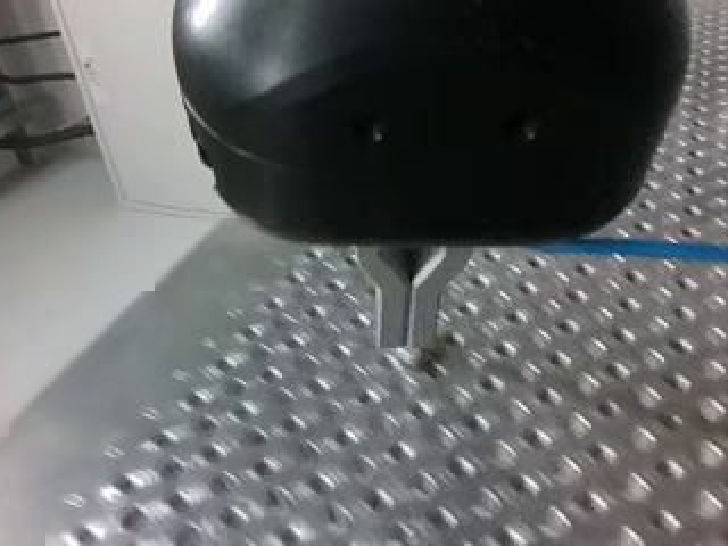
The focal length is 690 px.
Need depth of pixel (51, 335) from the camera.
1418 mm

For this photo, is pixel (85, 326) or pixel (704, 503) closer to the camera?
pixel (704, 503)

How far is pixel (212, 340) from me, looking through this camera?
282 mm

